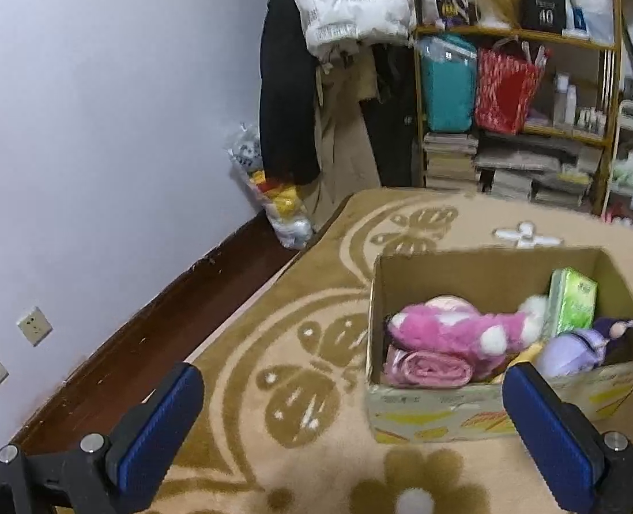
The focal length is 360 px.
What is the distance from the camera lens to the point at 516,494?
0.714ft

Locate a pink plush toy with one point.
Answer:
(445, 330)

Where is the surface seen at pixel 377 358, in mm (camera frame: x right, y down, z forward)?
(46, 77, 261)

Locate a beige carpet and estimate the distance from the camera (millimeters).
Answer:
(416, 508), 233 millimeters

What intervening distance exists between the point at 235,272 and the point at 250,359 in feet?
3.303

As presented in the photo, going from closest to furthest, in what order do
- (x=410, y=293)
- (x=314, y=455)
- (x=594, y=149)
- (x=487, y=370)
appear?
(x=487, y=370) → (x=314, y=455) → (x=410, y=293) → (x=594, y=149)

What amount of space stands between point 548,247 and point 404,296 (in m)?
0.157

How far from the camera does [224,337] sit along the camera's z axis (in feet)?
1.484

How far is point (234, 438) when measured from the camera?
326 millimetres

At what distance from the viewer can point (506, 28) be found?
83.6 centimetres

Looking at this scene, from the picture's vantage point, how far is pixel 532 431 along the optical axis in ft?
0.253

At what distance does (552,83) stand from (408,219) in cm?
90.7

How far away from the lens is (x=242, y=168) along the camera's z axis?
1.194 m

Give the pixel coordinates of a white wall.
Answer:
[41,116]

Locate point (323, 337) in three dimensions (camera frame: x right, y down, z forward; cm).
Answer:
(0.7, 9.8, 42.3)

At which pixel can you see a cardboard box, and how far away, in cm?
(491, 269), 32.0 cm

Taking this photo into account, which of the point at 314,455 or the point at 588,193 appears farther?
the point at 588,193

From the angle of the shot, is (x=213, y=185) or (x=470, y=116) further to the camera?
(x=213, y=185)

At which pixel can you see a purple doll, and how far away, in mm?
[578, 350], 206 mm

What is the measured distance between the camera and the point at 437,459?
10.50 inches

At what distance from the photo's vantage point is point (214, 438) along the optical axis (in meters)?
0.327

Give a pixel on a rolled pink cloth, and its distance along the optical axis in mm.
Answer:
[430,367], 208 mm

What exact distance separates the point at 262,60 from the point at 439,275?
1.041 m
